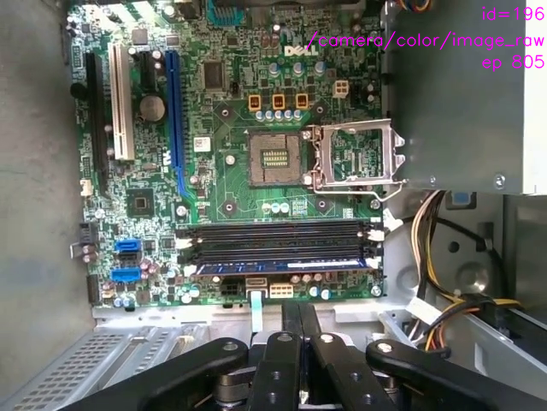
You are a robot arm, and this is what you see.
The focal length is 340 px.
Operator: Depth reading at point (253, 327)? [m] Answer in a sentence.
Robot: It's about 0.271 metres away.
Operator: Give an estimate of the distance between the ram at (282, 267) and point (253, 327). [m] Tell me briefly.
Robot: Around 0.057 metres, point to point.
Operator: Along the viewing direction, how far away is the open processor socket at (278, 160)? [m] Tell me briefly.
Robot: 0.271 metres from the camera.
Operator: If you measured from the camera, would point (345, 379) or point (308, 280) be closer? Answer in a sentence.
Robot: The closer one is point (345, 379).
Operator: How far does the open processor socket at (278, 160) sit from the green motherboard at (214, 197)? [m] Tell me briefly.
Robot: Somewhere around 0.061 metres.
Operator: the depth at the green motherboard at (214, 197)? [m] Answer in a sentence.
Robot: The green motherboard at (214, 197) sits about 0.274 metres away.
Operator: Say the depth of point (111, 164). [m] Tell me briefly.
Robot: 0.272 metres or so.
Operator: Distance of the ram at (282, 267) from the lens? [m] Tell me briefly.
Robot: Maybe 0.257 metres.
